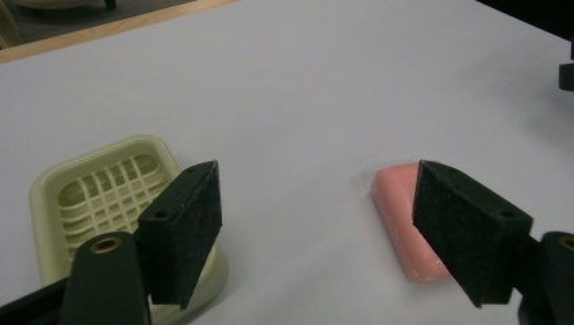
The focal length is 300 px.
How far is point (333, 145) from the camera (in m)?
0.253
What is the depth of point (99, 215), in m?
0.190
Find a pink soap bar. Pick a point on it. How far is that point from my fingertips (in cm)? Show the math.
Where the fingertips would meet: at (312, 182), depth ≈ 11.4 cm
Pink soap bar: at (395, 179), depth ≈ 20.1 cm
Forward = object depth − fingertip depth = 20.1 − 11.4 = 8.7 cm
Right of the fingertips ≈ 6.5 cm
Down from the fingertips ≈ 0.4 cm
Total distance = √(forward² + right² + down²) = √(8.7² + 6.5² + 0.4²) = 10.9 cm
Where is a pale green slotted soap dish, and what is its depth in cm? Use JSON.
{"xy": [92, 192], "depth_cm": 20.0}
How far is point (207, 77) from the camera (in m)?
0.302
